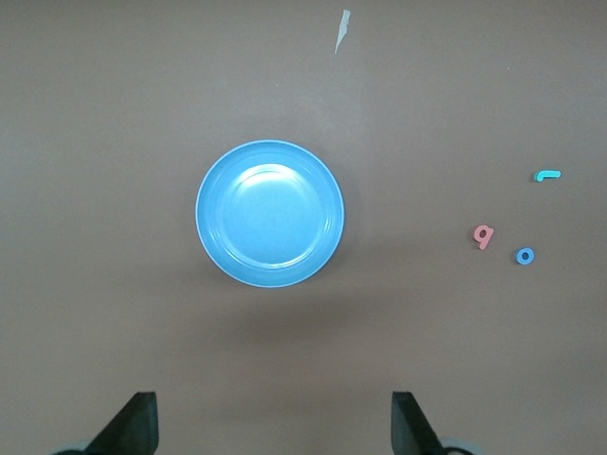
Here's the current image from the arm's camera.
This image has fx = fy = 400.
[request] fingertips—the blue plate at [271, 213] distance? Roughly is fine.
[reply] 40 cm
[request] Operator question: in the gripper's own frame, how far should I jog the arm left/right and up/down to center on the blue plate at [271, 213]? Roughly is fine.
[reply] left by 3 cm and up by 8 cm
